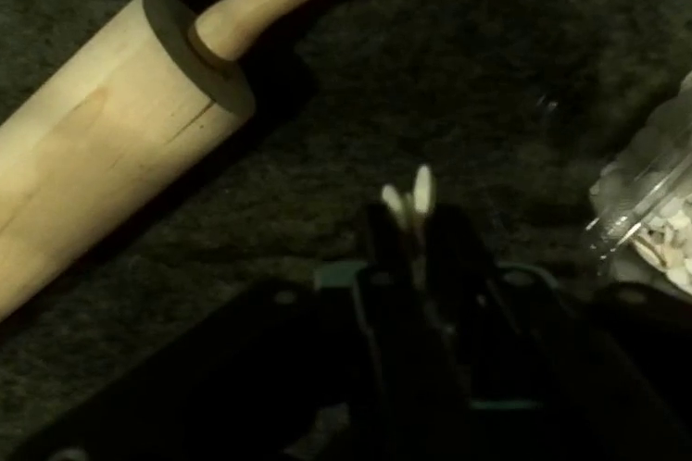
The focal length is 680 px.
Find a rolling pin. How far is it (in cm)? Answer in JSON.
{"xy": [144, 102], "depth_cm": 24.2}
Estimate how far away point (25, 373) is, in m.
0.39
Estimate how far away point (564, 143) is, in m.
0.31
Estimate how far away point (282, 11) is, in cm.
24.9
